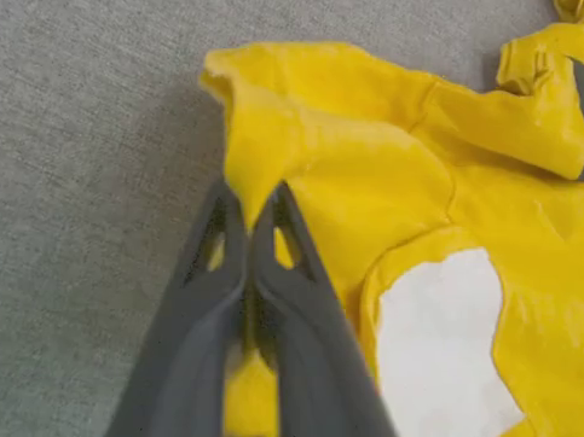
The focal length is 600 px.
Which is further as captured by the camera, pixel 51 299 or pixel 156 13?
pixel 156 13

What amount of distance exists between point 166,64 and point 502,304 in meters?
0.129

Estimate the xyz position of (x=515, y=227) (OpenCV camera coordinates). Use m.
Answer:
(0.077, 0.002, 0.215)

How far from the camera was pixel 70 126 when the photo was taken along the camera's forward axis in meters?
0.143

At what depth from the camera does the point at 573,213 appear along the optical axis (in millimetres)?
229

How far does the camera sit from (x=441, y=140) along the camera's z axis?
19.9 centimetres

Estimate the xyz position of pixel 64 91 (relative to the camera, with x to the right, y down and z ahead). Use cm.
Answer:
(-5.8, -3.3, 14.3)

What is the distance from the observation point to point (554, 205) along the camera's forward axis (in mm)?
223

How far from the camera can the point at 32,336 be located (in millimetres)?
132

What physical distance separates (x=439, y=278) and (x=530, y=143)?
6.0 cm

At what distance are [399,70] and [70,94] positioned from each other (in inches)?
3.87

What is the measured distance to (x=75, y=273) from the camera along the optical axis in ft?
0.456

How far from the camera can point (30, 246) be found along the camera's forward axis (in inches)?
5.28

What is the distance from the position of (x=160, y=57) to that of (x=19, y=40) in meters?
0.038

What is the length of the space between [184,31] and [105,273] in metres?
0.073

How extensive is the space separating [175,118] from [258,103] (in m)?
0.032

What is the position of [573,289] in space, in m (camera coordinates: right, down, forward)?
(0.100, 0.024, 0.225)

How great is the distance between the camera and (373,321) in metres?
0.157

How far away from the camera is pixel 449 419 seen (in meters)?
0.174
